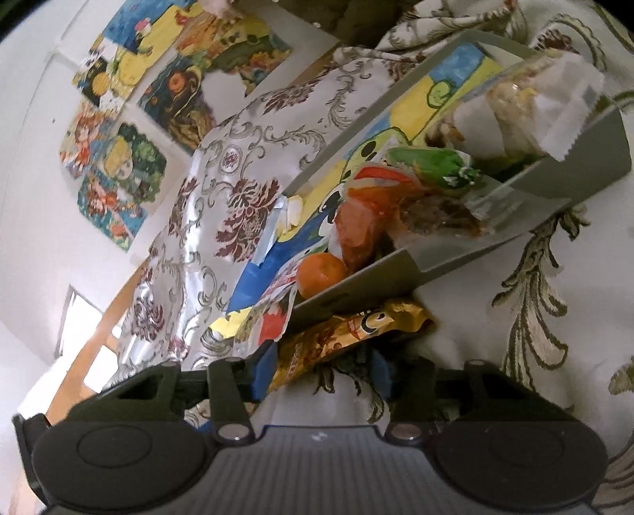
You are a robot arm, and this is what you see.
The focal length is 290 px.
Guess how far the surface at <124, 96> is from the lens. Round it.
~31 in
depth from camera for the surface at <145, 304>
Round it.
~24 in
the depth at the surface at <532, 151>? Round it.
~3 in
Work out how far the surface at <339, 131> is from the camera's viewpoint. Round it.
~17 in
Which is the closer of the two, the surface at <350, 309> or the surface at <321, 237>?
the surface at <350, 309>
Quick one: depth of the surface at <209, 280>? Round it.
~19 in
